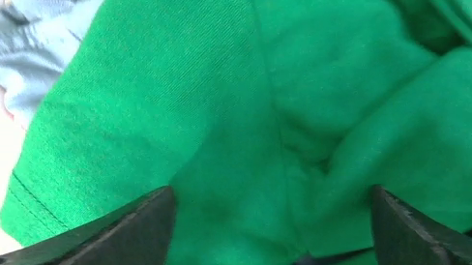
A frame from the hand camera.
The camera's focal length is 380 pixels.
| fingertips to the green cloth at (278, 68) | 50 mm |
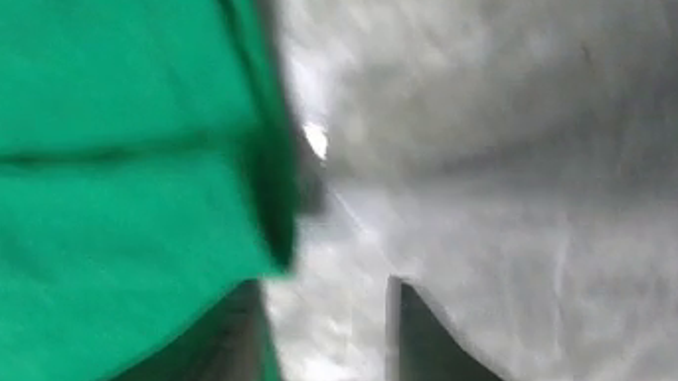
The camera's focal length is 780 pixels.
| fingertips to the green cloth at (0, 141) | 92 mm |
